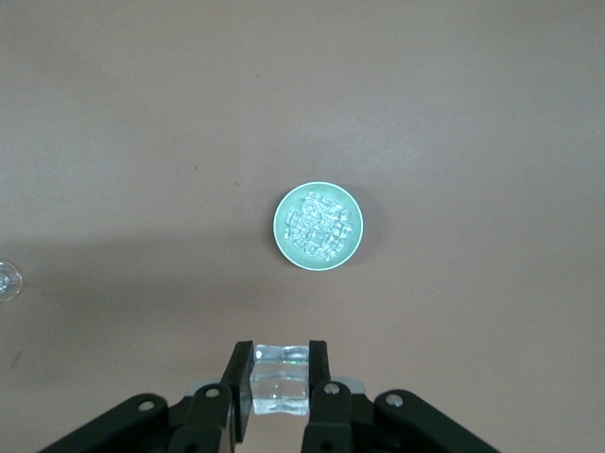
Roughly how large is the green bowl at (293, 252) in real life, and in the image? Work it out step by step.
Physical size ≈ 13.6 cm
Opposite edges: (273, 226), (362, 226)
Size in the image = 362 − 273 = 89 px
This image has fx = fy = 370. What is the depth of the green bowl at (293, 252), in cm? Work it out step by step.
Distance = focal length × physical size ÷ size in the image = 370 × 13.6 ÷ 89 = 56.5 cm
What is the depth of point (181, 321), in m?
0.619
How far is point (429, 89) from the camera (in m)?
0.577
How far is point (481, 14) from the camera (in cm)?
56.4
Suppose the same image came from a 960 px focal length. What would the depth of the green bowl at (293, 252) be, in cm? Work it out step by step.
Distance = focal length × physical size ÷ size in the image = 960 × 13.6 ÷ 89 = 146.7 cm
